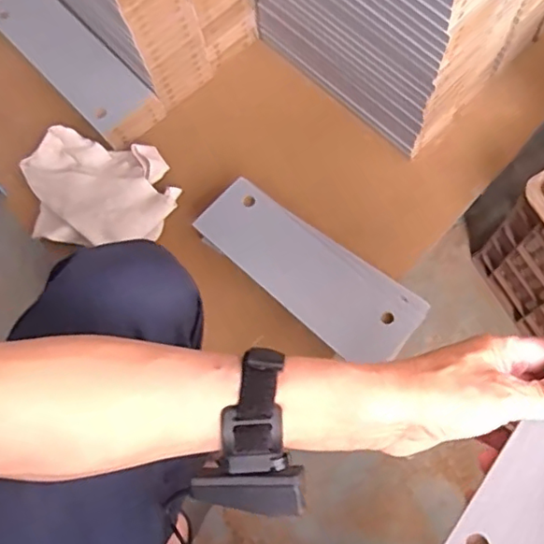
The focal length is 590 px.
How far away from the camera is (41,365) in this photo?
328 mm

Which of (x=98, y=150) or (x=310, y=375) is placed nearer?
(x=310, y=375)

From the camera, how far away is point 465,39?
1.847 ft

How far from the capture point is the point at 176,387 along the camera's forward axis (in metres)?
0.336

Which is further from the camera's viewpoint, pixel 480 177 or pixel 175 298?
pixel 480 177

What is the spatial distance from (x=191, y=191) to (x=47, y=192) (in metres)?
0.172

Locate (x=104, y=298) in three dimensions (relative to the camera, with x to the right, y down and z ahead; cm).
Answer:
(-11.1, 1.8, 40.1)

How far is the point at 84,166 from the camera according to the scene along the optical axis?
0.725m

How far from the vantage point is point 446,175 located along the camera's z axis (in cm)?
72.8

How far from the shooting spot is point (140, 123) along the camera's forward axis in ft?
2.454

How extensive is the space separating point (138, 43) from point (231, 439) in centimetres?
49.3

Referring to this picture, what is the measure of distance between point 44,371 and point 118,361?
0.125 ft

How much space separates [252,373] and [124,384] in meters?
0.071

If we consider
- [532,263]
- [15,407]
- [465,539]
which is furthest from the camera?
[532,263]

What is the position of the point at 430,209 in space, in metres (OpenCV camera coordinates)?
(0.199, -0.077, 0.722)

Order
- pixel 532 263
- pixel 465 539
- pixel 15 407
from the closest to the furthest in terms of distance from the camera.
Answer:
pixel 15 407 → pixel 465 539 → pixel 532 263

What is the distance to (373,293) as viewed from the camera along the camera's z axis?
0.654m

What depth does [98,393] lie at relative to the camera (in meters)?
0.328

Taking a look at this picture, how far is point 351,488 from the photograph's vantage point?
75.8cm

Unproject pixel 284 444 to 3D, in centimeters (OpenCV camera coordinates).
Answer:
(0.8, 10.4, 35.2)

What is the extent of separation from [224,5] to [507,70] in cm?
37.0

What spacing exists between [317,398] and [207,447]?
73mm
